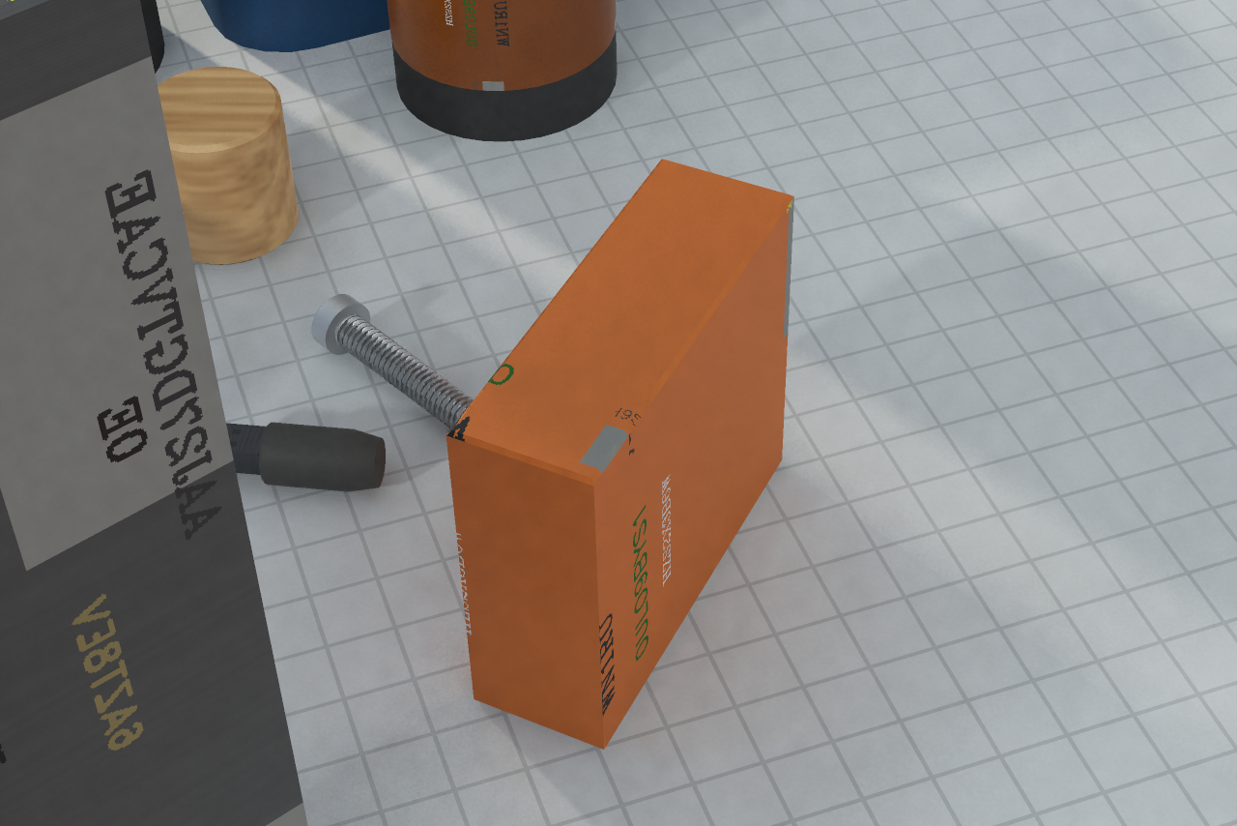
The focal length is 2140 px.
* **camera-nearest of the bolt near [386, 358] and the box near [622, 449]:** The box.
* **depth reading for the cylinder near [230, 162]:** 470 millimetres.
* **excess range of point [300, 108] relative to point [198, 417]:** 307 millimetres.
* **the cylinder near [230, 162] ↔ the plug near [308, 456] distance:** 79 millimetres.
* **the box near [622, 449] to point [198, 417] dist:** 129 millimetres.
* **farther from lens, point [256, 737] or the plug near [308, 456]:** The plug near [308, 456].
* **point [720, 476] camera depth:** 403 millimetres.
